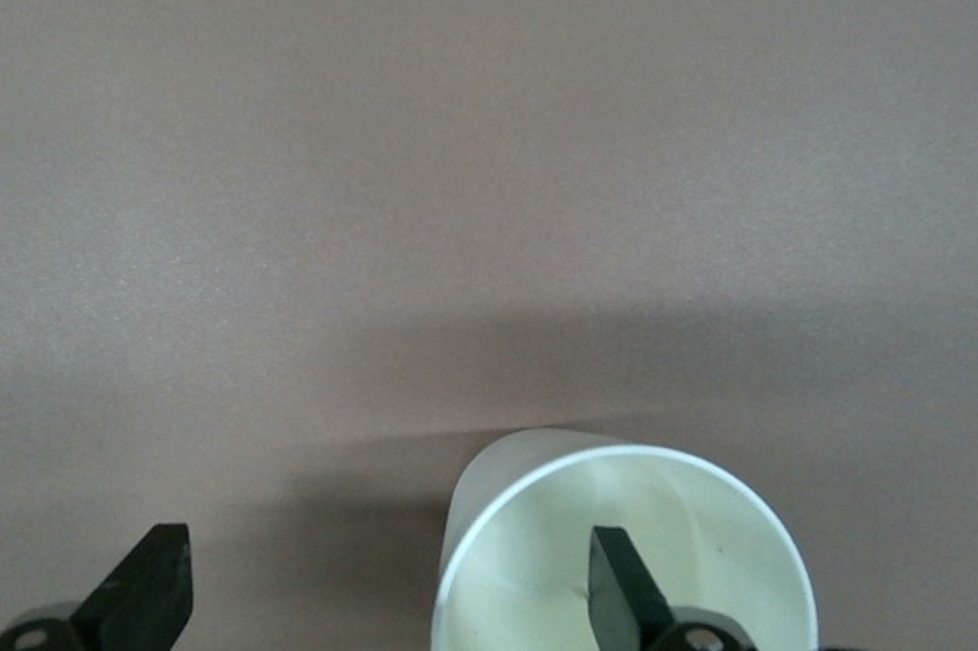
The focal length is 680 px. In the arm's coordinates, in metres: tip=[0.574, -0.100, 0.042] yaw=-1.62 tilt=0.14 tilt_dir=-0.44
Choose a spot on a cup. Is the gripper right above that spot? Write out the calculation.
Cup: pixel (567, 494)
Spot straight below the gripper: (392, 512)
Error right in the image ≈ 0.056 m
Error up in the image ≈ 0.005 m
Image right, in the arm's axes = (cos(yaw), sin(yaw)) = (cos(-1.62), sin(-1.62)) = (-0.049, -0.999)
Image up, in the arm's axes = (-sin(yaw), cos(yaw)) = (0.999, -0.049)
Move = error right × image right + error up × image up = 0.056 × (-0.049, -0.999) + 0.005 × (0.999, -0.049) = (0.002, -0.056) m
Target = tip + move = (0.574, -0.100) + (0.002, -0.056) = (0.576, -0.156) m
Distance to move = √(0.002² + (-0.056)²) = 0.056 m
Lined up (within 0.02 m)? 0.056 ≥ 0.02, so no
